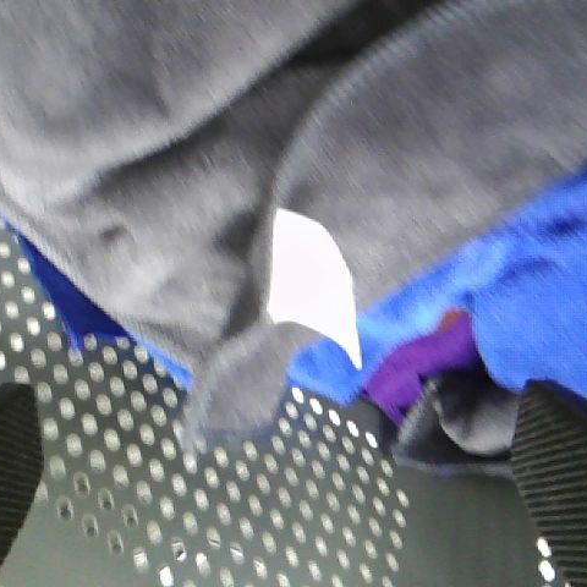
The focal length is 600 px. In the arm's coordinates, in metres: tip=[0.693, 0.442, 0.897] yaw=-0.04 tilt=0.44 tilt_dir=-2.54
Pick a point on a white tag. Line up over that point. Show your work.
White tag: at (310, 280)
Spot straight below the gripper: (366, 231)
Gap right in the picture ≈ -0.011 m
Gap up in the picture ≈ -0.006 m
Picture right, in the arm's axes = (cos(yaw), sin(yaw)) = (cos(-0.04), sin(-0.04)) = (0.999, -0.040)
Picture up, in the arm's axes = (-sin(yaw), cos(yaw)) = (0.040, 0.999)
Move = gap right × picture right + gap up × picture up = -0.011 × (0.999, -0.040) + (-0.006) × (0.040, 0.999) = (-0.011, -0.006) m
New position = tip + move = (0.693, 0.442) + (-0.011, -0.006) = (0.682, 0.436) m
Length of the move = √((-0.011)² + (-0.006)²) = 0.013 m
Lined up before moving (within 0.02 m)? 0.013 < 0.02, so yes
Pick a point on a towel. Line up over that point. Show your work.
Towel: at (135, 184)
Spot straight below the gripper: (366, 231)
Gap right in the picture ≈ -0.068 m
Gap up in the picture ≈ 0.010 m
Picture right, in the arm's axes = (cos(yaw), sin(yaw)) = (cos(-0.04), sin(-0.04)) = (0.999, -0.040)
Picture up, in the arm's axes = (-sin(yaw), cos(yaw)) = (0.040, 0.999)
Move = gap right × picture right + gap up × picture up = -0.068 × (0.999, -0.040) + 0.010 × (0.040, 0.999) = (-0.068, 0.013) m
New position = tip + move = (0.693, 0.442) + (-0.068, 0.013) = (0.625, 0.455) m
Length of the move = √((-0.068)² + 0.013²) = 0.069 m
Lined up before moving (within 0.02 m)? 0.069 ≥ 0.02, so no
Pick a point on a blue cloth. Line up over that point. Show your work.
Blue cloth: at (537, 306)
Spot straight below the gripper: (366, 231)
Gap right in the picture ≈ 0.055 m
Gap up in the picture ≈ -0.028 m
Picture right, in the arm's axes = (cos(yaw), sin(yaw)) = (cos(-0.04), sin(-0.04)) = (0.999, -0.040)
Picture up, in the arm's axes = (-sin(yaw), cos(yaw)) = (0.040, 0.999)
Move = gap right × picture right + gap up × picture up = 0.055 × (0.999, -0.040) + (-0.028) × (0.040, 0.999) = (0.054, -0.030) m
New position = tip + move = (0.693, 0.442) + (0.054, -0.030) = (0.747, 0.412) m
Length of the move = √(0.054² + (-0.030)²) = 0.062 m
Lined up before moving (within 0.02 m)? 0.062 ≥ 0.02, so no
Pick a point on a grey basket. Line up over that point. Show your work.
Grey basket: at (135, 478)
Spot straight below the gripper: (366, 231)
Gap right in the picture ≈ -0.073 m
Gap up in the picture ≈ -0.115 m
Picture right, in the arm's axes = (cos(yaw), sin(yaw)) = (cos(-0.04), sin(-0.04)) = (0.999, -0.040)
Picture up, in the arm's axes = (-sin(yaw), cos(yaw)) = (0.040, 0.999)
Move = gap right × picture right + gap up × picture up = -0.073 × (0.999, -0.040) + (-0.115) × (0.040, 0.999) = (-0.078, -0.112) m
New position = tip + move = (0.693, 0.442) + (-0.078, -0.112) = (0.615, 0.330) m
Length of the move = √((-0.078)² + (-0.112)²) = 0.136 m
Lined up before moving (within 0.02 m)? 0.136 ≥ 0.02, so no
